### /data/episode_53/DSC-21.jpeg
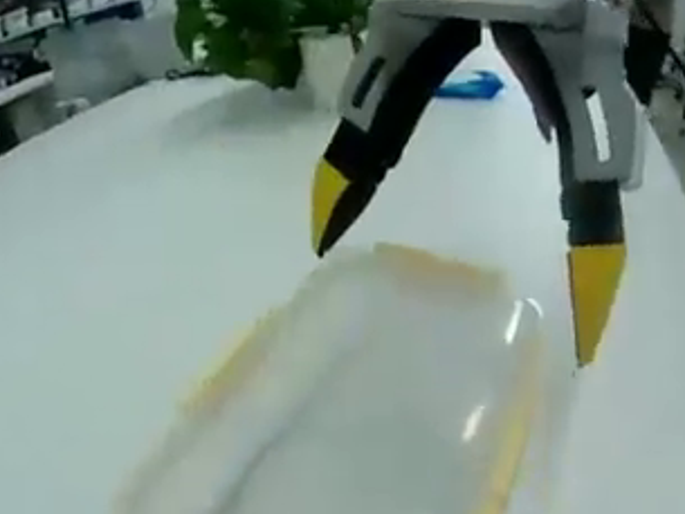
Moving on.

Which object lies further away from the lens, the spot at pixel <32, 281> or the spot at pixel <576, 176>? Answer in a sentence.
It's the spot at pixel <32, 281>.

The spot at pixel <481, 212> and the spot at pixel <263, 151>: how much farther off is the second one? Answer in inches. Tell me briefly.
Estimated 6in.

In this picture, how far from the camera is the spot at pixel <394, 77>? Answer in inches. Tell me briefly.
8in or so.

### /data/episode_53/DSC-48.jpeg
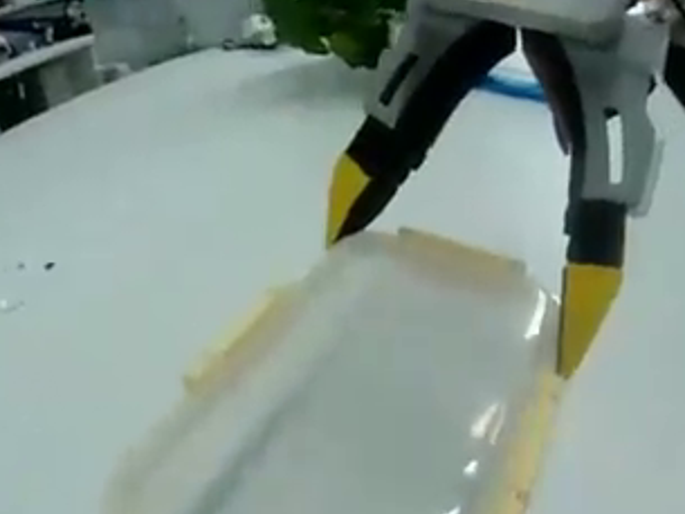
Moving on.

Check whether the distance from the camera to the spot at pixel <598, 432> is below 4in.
No

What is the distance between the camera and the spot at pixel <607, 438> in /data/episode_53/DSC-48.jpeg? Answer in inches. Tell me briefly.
Around 8in.

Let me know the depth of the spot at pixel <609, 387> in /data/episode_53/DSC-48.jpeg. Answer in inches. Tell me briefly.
Around 9in.

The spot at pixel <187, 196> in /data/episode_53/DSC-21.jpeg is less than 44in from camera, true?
Yes

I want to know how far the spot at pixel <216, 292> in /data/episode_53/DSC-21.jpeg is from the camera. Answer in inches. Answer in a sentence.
The depth is 13in.

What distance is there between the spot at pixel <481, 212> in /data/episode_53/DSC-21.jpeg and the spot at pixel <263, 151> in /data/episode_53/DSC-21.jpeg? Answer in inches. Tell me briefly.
11in or so.

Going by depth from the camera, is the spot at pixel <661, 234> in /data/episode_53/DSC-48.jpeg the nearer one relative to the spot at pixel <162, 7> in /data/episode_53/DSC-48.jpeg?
Yes

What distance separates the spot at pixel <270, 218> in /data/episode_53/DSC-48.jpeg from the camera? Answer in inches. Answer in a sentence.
Its depth is about 15in.

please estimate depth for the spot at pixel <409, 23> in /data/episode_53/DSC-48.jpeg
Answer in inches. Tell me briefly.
Looks like 7in.

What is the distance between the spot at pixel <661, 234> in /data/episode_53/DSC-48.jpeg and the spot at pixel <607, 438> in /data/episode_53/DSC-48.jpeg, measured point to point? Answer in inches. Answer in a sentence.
It comes to 10in.

